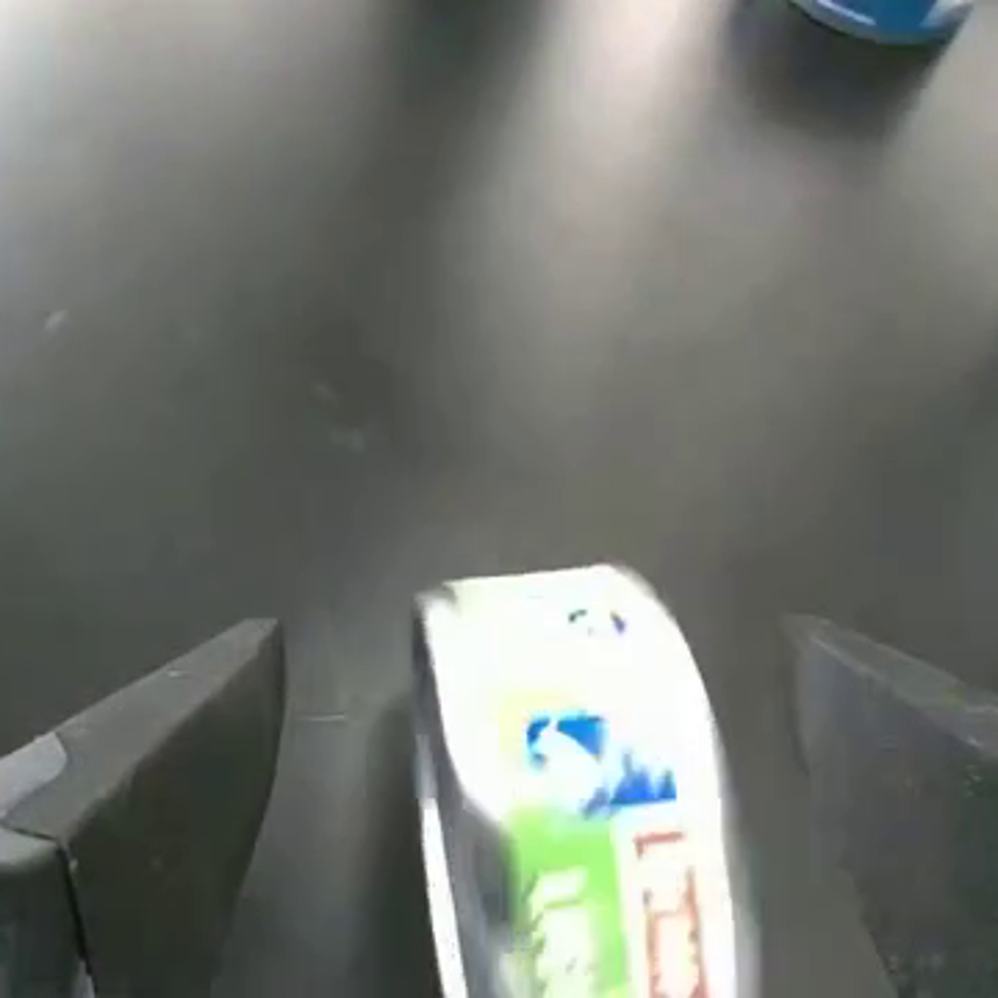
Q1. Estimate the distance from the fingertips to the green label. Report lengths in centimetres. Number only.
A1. 2.4

